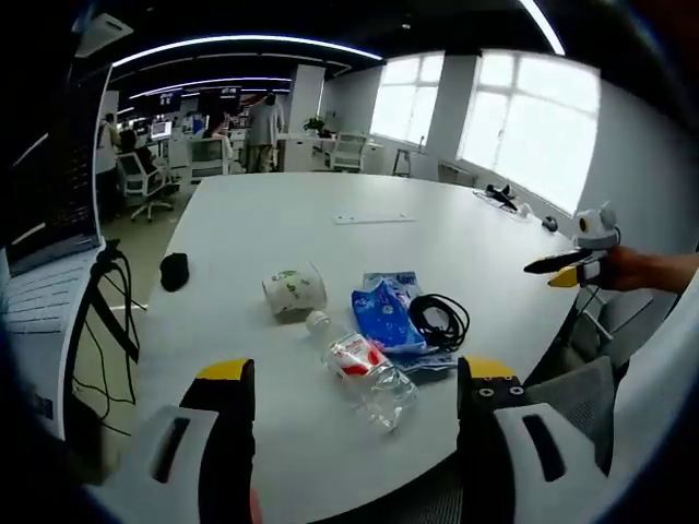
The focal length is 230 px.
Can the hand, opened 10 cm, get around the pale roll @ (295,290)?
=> Yes
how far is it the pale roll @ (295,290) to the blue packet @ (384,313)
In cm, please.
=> 13.6
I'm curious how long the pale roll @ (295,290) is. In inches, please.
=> 3.5
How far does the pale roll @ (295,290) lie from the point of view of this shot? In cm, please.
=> 31.1
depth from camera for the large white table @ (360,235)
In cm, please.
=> 59.7
